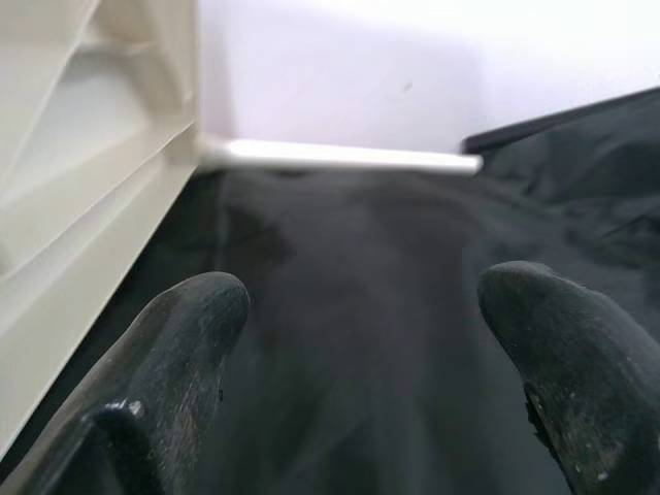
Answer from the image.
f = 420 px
**How far from the camera would you say point 357,407 is? Give it in centimeters.**
16.0 centimetres

**For point 410,374 and point 356,314, which is farther from the camera?**
Point 356,314

**I'm trying to tell which is farther from the camera, point 110,267 or point 183,328.**
Point 110,267

**I'd like the distance from the camera to point 196,54. Give it in centimeters.**
39.4 centimetres

**Could you estimate how far point 506,206 is from the camera? Give it in centimeters.**
40.3 centimetres

